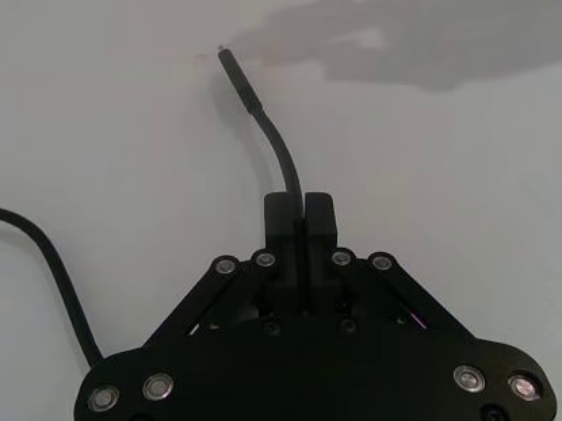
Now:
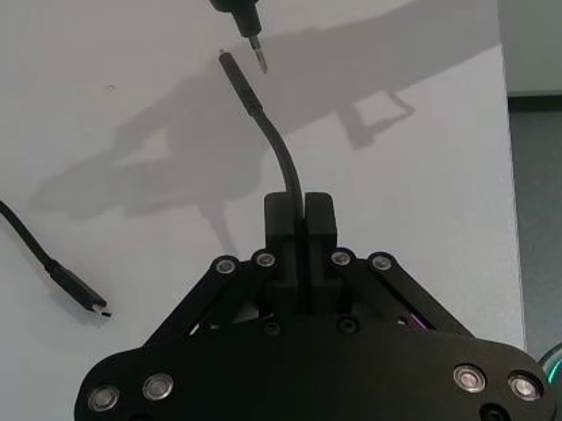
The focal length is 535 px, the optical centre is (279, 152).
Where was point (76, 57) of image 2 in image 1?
[157, 12]
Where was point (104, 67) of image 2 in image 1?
[192, 25]
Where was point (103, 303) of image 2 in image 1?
hidden
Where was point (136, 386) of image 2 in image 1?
on the gripper
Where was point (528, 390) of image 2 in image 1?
on the gripper
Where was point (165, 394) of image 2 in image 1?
on the gripper
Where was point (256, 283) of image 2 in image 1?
on the gripper
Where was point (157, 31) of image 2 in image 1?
out of view
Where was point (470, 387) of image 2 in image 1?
on the gripper
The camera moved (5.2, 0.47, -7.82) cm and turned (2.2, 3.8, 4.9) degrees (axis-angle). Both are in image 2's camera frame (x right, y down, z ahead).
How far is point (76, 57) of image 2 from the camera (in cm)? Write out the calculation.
Match in image 1: (157, 12)
Lens distortion: small
Without the rotation = (157, 12) rotated by (-2.2, -3.8, -4.9) degrees = (110, 44)
Parallax in x = 110 - 76 = 34 px
Pixels from centre = 110 - 279 = -169 px
Depth = (focal length * move right - pixels from centre * move ahead) / parallax = (535 * 5.2 - (-169) * (-7.82)) / 34 = (2782 - 1321.58) / 34 = 1460.42 / 34 = 43.0 cm
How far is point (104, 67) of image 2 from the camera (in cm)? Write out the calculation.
Match in image 1: (192, 25)
Lens distortion: small
Without the rotation = (192, 25) rotated by (-2.2, -3.8, -4.9) degrees = (146, 54)
Parallax in x = 146 - 104 = 42 px
Pixels from centre = 146 - 279 = -133 px
Depth = (focal length * move right - pixels from centre * move ahead) / parallax = (535 * 5.2 - (-133) * (-7.82)) / 42 = (2782 - 1040.06) / 42 = 1741.94 / 42 = 41.5 cm
